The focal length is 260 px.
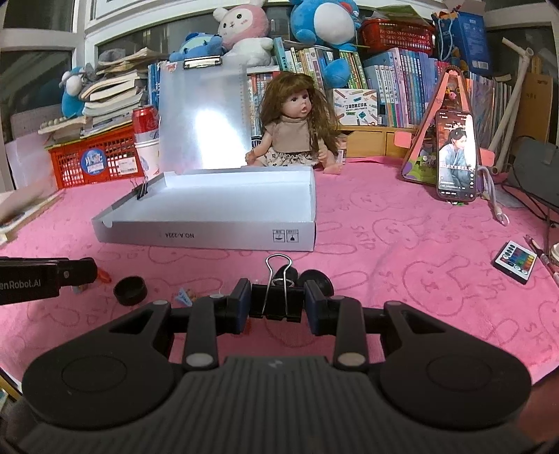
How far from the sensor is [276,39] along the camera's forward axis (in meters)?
0.557

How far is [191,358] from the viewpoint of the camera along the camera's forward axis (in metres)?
0.056

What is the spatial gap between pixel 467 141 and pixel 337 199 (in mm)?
274

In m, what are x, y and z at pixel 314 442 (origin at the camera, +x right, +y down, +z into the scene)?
(0.007, 0.038, 0.032)

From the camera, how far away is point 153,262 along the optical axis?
10.54 inches

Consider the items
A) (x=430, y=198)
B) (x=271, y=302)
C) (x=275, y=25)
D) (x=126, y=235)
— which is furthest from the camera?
(x=275, y=25)

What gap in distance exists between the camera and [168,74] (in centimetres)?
54.1

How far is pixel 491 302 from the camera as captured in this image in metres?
0.175

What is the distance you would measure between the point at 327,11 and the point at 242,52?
262mm

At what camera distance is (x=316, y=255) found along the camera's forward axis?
27.4 cm

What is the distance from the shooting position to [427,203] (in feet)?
1.270

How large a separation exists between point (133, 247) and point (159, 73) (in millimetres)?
491

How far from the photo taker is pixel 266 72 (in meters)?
0.576

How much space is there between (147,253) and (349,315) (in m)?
0.273

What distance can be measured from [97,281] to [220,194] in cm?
25.8

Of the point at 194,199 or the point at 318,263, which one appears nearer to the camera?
the point at 318,263

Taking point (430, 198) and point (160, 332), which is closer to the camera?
point (160, 332)

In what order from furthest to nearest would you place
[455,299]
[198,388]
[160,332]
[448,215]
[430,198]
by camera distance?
[430,198] > [448,215] > [455,299] > [160,332] > [198,388]

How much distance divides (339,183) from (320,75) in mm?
339

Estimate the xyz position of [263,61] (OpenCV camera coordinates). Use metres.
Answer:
(-0.033, -0.419, 0.587)

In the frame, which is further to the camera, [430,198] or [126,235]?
[430,198]

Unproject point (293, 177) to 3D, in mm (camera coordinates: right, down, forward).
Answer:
(32, -82, 471)

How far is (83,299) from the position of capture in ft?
0.680
